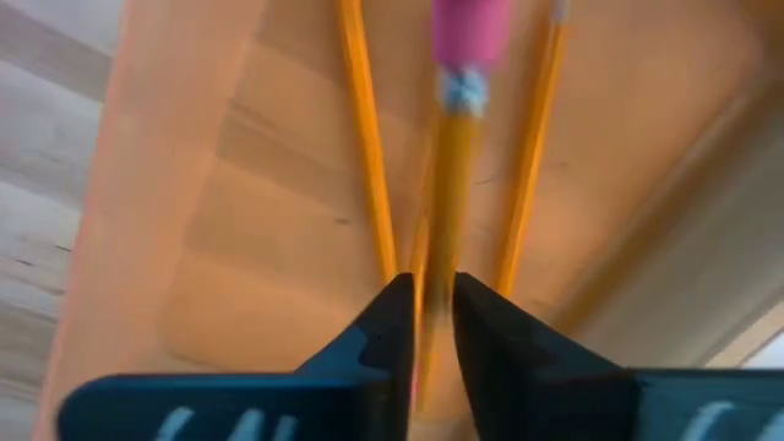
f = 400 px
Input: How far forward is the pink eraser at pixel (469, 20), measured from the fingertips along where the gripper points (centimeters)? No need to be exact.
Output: Approx. 4 centimeters.
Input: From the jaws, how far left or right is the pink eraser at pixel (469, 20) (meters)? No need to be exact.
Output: Right by 0.01 meters.
